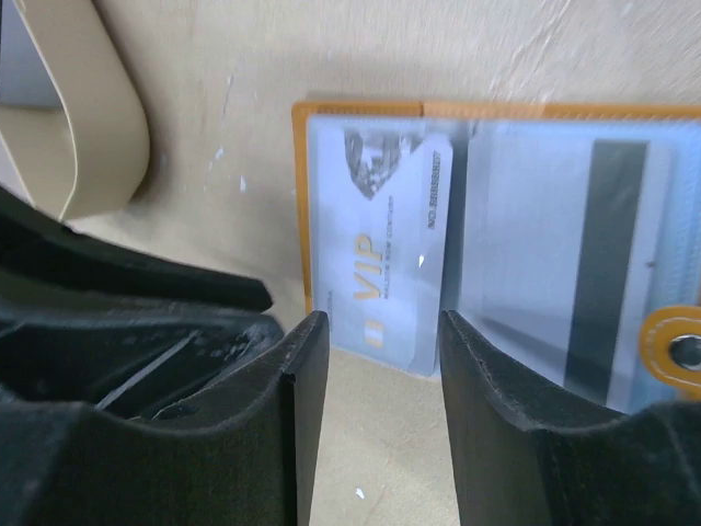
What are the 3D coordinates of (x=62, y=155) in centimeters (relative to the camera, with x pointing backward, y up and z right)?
(-33.4, 7.2, -19.2)

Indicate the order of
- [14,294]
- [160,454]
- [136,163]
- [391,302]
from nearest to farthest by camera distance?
[160,454]
[14,294]
[391,302]
[136,163]

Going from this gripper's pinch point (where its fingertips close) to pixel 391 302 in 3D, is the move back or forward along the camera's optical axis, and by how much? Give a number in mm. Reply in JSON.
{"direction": "forward", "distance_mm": 26}

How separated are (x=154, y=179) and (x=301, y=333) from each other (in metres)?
0.21

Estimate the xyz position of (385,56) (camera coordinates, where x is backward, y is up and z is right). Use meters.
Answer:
(-0.165, 0.071, 0.012)

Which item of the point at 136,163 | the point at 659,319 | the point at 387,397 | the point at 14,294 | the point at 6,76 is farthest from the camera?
the point at 6,76

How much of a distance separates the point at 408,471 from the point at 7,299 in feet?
0.54

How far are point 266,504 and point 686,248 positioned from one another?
113 mm

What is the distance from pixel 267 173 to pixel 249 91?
0.120 feet

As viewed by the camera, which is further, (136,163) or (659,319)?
(136,163)

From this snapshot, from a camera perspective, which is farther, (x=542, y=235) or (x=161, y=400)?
(x=161, y=400)

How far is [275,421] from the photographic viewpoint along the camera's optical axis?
0.268ft

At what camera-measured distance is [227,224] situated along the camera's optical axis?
25.3 cm

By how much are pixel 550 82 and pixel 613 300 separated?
2.50 inches

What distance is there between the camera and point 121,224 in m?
0.34

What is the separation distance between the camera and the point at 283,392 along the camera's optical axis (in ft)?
0.29

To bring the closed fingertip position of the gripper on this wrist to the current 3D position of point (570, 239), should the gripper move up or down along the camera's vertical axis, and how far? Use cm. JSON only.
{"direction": "up", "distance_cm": 2.4}

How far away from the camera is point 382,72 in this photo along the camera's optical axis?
16.7 cm

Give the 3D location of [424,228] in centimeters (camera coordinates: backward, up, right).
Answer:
(-15.7, 1.1, 2.5)

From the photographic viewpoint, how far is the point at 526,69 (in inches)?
5.28

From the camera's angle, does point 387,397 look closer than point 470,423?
No

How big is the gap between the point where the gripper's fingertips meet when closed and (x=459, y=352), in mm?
43

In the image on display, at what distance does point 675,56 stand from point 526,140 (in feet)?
0.13

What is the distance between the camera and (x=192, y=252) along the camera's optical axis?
0.28 meters

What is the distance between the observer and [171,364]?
172mm

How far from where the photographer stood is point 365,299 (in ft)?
0.60

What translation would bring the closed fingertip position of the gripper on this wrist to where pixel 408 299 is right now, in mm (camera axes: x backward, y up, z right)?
(-21, 5, 10)
